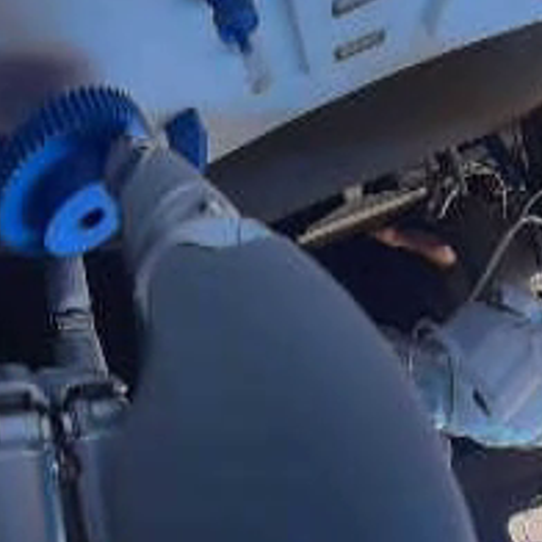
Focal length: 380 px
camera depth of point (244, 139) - 9.5 in
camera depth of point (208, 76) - 6.1 in
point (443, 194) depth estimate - 57.1 in
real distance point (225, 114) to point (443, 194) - 57.3 in
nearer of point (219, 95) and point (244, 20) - Point (244, 20)
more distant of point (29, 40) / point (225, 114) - Point (225, 114)
